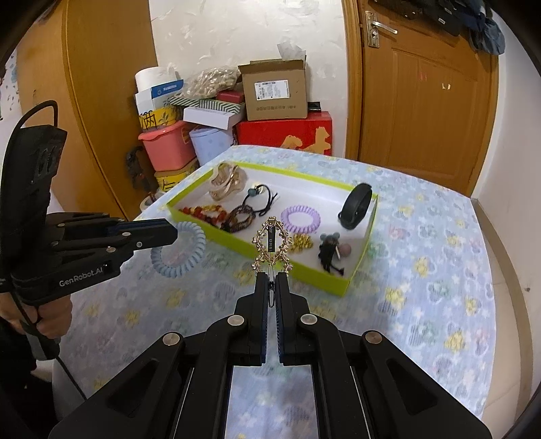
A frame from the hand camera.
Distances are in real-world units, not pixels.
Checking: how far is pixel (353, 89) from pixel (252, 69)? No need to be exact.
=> 44 centimetres
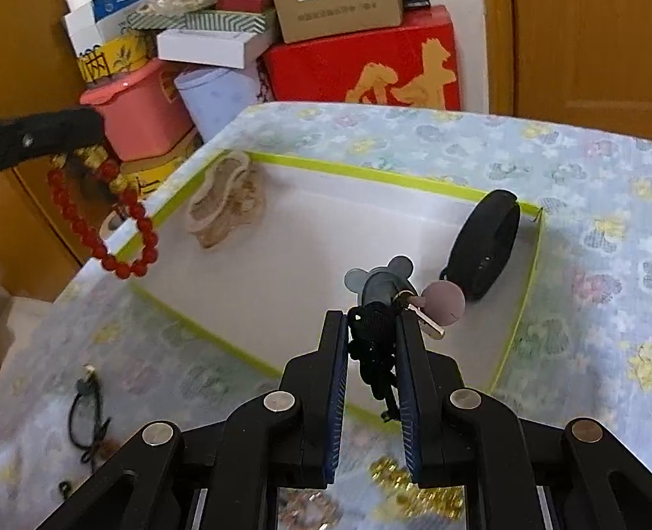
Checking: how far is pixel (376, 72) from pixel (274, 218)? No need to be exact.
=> 57 centimetres
